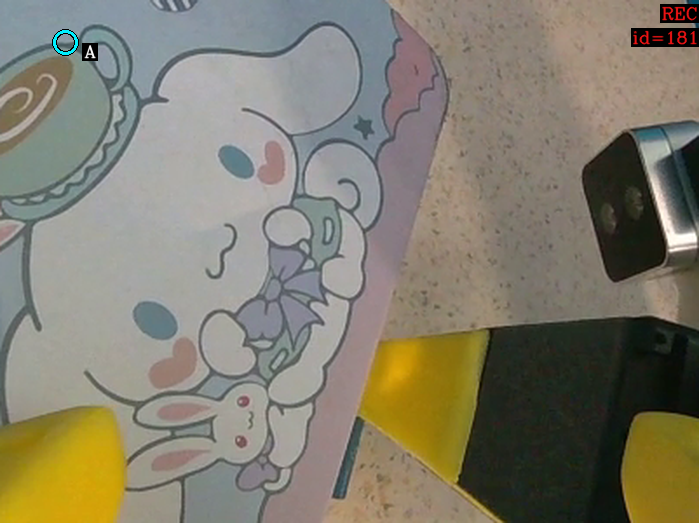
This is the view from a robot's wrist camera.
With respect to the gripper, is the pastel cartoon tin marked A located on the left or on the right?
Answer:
Relative to the end effector, the pastel cartoon tin marked A falls on the left.
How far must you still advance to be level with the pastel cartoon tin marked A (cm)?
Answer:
Along the gripper's pointing direction, the pastel cartoon tin marked A lies ahead of the fingertips by 4.4 cm.
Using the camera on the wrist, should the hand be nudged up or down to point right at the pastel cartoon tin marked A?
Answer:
For the jaws to point directly at the pastel cartoon tin marked A, the camera frame direction is up.
